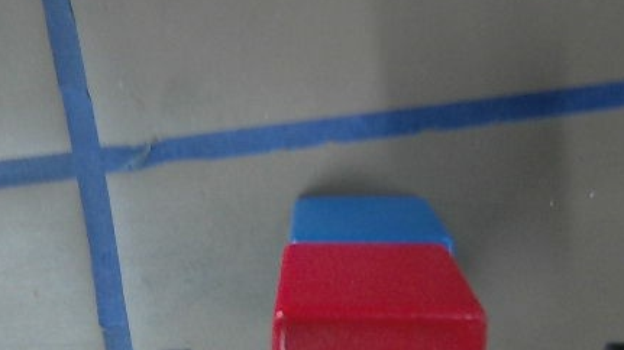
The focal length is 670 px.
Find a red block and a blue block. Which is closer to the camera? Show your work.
Red block: pixel (378, 321), depth ≈ 15.2 cm
Blue block: pixel (323, 219), depth ≈ 21.8 cm
Compare the depths: 15.2 < 21.8
Closer: red block
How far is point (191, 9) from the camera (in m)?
0.234
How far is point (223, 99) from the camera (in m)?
0.239
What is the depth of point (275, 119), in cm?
24.0
